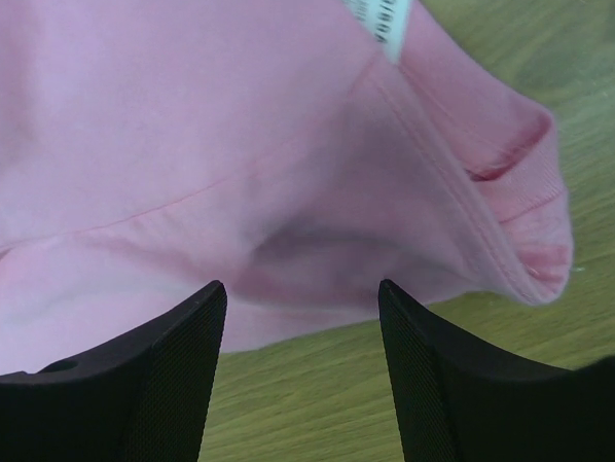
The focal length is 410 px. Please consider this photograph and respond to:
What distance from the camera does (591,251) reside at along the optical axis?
0.429 feet

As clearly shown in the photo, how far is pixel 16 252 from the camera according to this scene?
0.636 feet

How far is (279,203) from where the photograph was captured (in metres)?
0.150

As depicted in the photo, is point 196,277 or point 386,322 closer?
point 386,322

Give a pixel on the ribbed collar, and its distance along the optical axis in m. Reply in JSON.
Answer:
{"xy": [534, 186], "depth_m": 0.123}

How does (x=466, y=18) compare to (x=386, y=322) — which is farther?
(x=386, y=322)

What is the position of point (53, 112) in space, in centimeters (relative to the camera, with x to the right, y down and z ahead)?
(-9.7, -4.5, 15.5)

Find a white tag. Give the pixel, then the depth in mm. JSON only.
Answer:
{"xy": [381, 9], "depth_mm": 114}

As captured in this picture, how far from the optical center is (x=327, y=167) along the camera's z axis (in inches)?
5.54

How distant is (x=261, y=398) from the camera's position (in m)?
0.202

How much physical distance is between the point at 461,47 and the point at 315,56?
0.043m

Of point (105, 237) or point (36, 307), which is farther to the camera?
point (36, 307)

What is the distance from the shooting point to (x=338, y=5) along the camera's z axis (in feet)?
0.383

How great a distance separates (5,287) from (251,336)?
131 mm

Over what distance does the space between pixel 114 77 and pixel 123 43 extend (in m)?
0.013

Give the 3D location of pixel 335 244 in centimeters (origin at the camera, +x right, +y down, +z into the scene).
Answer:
(1.1, 0.5, 15.4)

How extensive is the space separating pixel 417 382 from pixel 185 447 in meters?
0.061

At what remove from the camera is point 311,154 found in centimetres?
14.0

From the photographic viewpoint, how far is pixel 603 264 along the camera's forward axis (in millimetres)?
132
